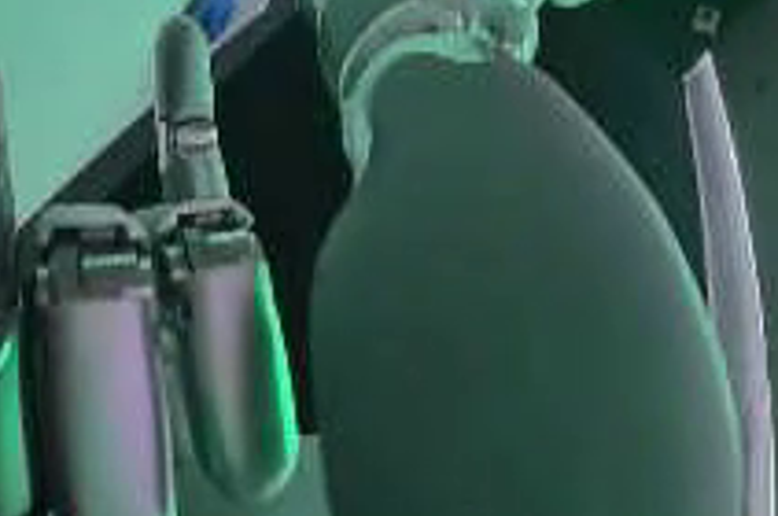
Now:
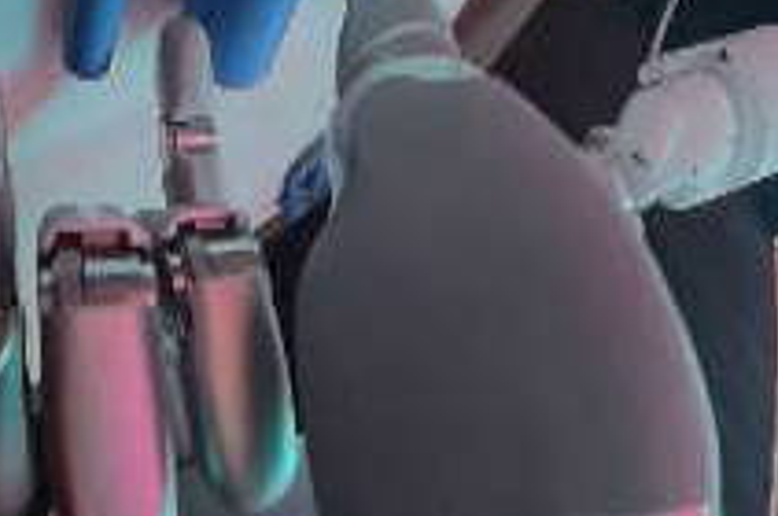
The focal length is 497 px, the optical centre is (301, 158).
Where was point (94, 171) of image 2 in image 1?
out of view
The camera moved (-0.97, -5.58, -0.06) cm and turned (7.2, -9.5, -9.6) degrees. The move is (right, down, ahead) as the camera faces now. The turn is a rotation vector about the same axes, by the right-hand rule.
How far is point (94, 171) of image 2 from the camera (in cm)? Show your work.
Match in image 1: out of view, so can't triangulate
Depth ≈ 18.1 cm
